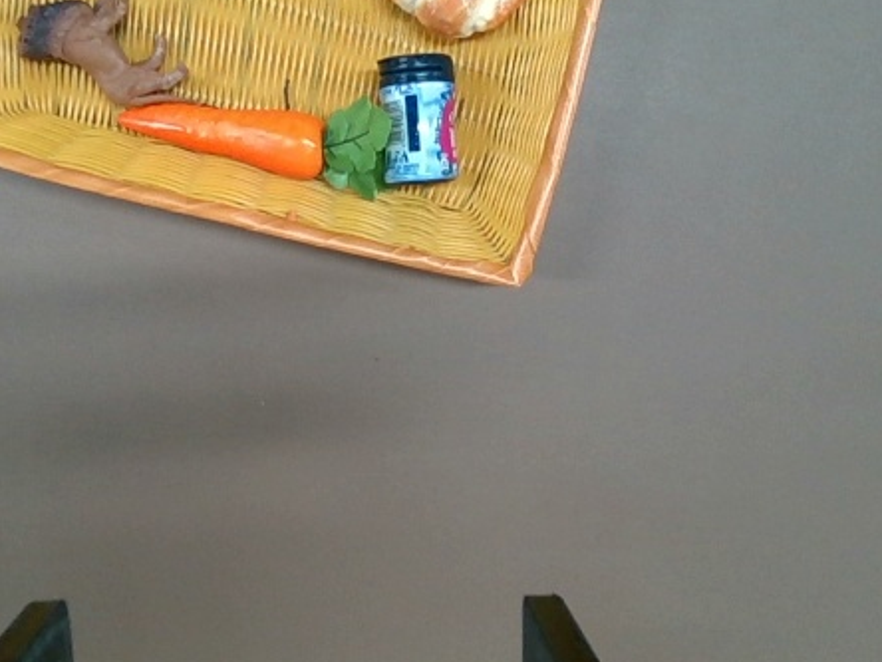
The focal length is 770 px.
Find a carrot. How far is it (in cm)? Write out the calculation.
Position in the image: (281, 142)
Edges: (119, 119), (322, 148)
Apparent span = √((322 − 119)² + (148 − 119)²) = 205 px
Real span ≈ 13.7 cm
Depth = focal length × real span ÷ apparent span = 770 × 13.7 ÷ 205 = 51.5 cm
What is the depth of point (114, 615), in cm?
58.4
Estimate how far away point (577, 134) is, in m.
0.510
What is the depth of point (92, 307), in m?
0.540
